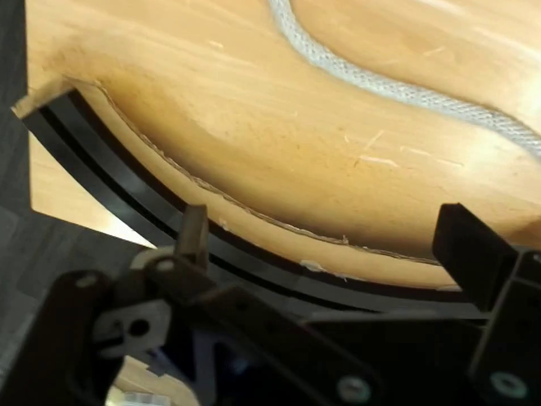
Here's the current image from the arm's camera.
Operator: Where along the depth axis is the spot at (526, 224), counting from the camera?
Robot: 48.2cm
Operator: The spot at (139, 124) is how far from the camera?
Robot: 47.2cm
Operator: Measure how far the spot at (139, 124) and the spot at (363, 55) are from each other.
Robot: 25.6cm
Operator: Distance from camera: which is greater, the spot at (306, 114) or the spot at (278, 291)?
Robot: the spot at (278, 291)
